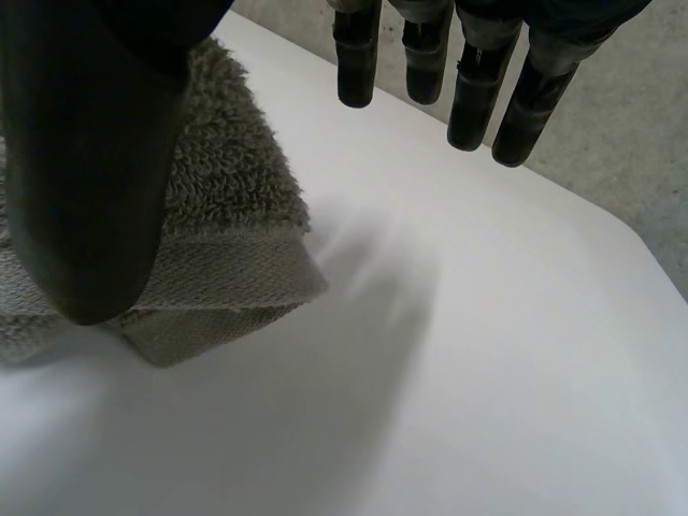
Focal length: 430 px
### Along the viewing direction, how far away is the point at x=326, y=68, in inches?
about 24 inches

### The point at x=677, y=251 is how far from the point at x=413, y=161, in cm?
about 47 centimeters

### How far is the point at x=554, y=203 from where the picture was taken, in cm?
about 53 centimeters

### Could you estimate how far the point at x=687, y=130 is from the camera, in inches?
about 22 inches

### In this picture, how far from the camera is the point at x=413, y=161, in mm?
about 440 millimeters

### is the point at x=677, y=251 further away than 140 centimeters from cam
no

